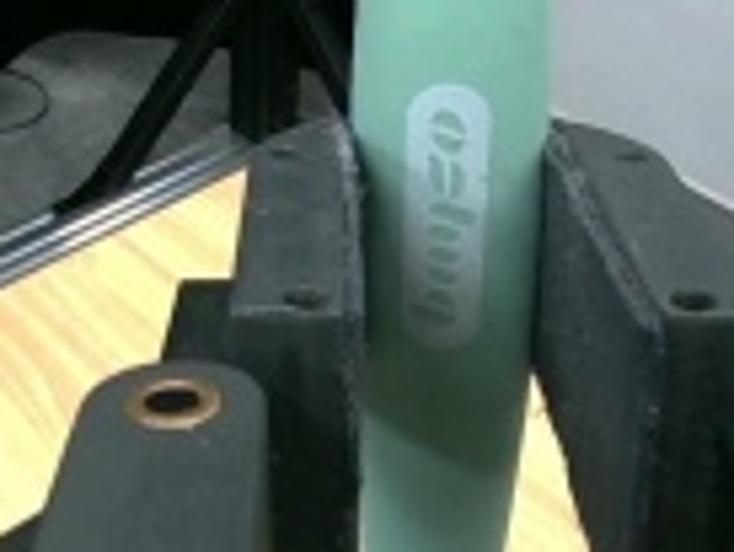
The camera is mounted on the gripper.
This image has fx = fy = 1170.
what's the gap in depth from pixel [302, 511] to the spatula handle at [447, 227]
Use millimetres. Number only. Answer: 21
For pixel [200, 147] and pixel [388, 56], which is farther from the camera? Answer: pixel [200, 147]
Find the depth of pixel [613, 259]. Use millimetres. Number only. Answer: 84
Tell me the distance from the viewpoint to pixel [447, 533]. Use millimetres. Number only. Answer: 130
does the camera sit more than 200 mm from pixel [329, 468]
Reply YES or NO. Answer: NO
